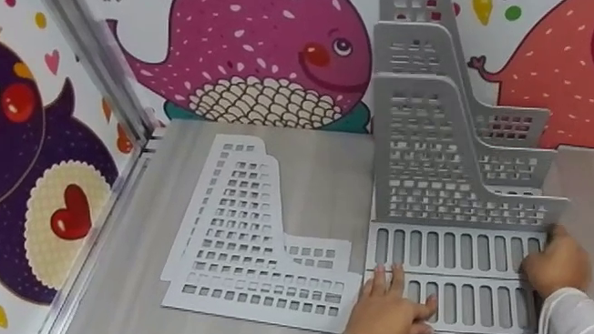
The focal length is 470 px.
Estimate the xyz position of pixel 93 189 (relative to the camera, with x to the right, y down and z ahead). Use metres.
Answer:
(-0.316, 0.039, 0.821)

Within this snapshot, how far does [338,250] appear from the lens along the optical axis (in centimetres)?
66.0

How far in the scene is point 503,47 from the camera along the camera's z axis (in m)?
0.62

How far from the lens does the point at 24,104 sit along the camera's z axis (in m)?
0.69

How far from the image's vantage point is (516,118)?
0.69 meters

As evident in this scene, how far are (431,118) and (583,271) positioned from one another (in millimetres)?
277

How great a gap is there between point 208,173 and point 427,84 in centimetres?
42.1

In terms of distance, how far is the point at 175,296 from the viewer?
25.69 inches

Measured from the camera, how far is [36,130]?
70.2cm

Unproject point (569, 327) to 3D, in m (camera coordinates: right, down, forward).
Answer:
(0.280, 0.163, 0.436)

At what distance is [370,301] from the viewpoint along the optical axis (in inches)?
21.08

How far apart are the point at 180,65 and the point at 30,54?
187mm

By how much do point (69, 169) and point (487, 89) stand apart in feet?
2.04

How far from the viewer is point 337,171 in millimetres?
759

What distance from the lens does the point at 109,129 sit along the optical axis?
2.805 ft

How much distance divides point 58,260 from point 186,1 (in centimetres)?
41.2

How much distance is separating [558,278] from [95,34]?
2.345 feet

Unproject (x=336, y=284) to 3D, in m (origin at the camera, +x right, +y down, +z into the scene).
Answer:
(0.052, 0.157, 0.623)
